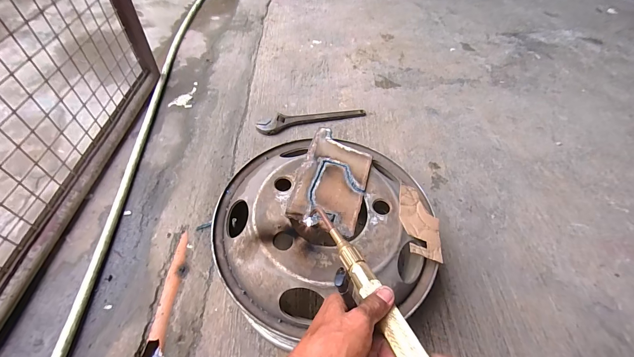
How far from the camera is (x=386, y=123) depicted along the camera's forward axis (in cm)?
103.8

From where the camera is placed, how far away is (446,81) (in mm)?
1236

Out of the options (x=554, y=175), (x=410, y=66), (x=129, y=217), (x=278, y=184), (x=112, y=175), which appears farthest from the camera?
(x=410, y=66)

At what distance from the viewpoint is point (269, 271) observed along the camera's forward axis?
480 mm

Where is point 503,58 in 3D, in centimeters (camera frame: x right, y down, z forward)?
(89.4, -57.5, 139.1)

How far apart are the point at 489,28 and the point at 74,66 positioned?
6.111 ft

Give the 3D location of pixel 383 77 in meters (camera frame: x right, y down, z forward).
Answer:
(0.280, -0.427, 1.228)

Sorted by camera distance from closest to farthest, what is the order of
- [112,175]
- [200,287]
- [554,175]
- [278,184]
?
[278,184], [200,287], [112,175], [554,175]

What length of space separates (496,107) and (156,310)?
1.303m

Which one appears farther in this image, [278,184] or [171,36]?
[171,36]

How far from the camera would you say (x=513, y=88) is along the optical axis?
1.240 m

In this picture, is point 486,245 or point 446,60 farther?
point 446,60

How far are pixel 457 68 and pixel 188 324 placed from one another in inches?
55.20

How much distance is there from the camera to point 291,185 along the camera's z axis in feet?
1.885

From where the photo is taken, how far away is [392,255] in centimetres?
50.0

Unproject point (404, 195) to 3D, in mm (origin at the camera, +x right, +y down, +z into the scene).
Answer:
(174, 33, 579)

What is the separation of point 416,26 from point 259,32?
82.7cm

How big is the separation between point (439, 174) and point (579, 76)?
106.4 cm

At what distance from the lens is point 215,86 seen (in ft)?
3.557

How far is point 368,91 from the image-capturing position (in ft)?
3.814

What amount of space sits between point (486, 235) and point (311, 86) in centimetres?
79.6

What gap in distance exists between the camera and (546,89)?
4.143ft

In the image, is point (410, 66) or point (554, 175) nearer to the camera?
point (554, 175)
